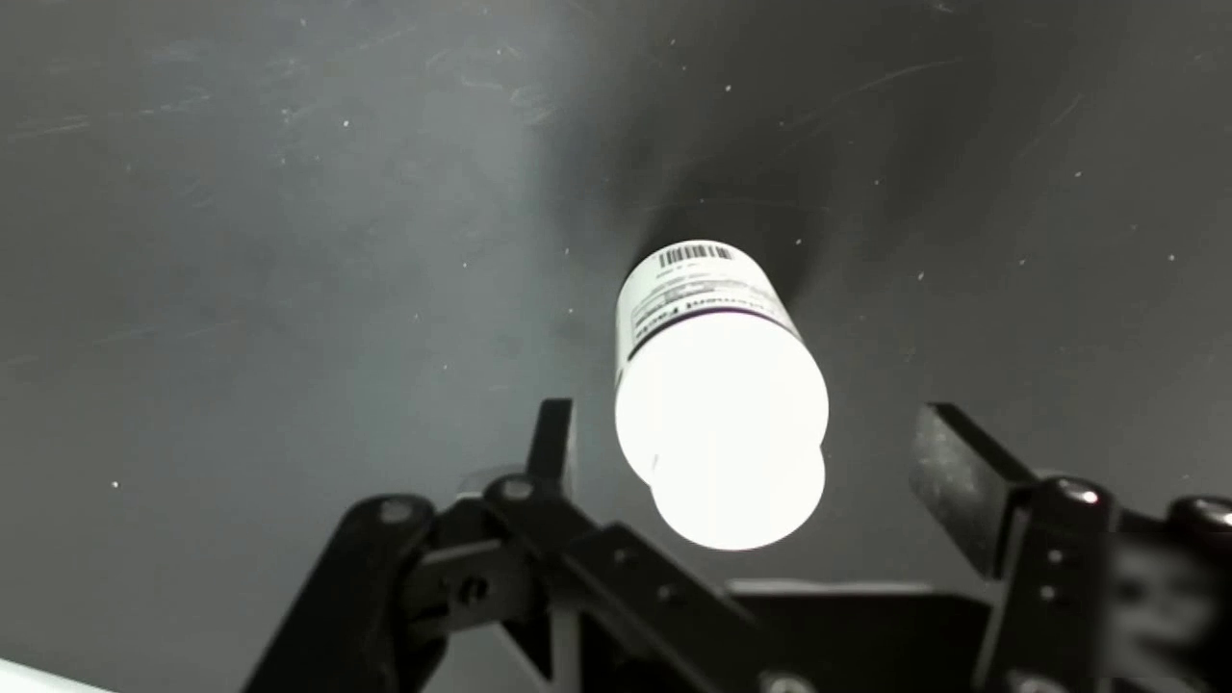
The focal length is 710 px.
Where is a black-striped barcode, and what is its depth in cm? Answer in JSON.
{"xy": [681, 253], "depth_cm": 22.7}
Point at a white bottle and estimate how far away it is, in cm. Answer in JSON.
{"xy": [720, 386], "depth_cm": 17.1}
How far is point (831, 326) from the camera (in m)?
0.257
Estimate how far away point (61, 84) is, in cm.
21.9
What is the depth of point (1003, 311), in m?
0.255
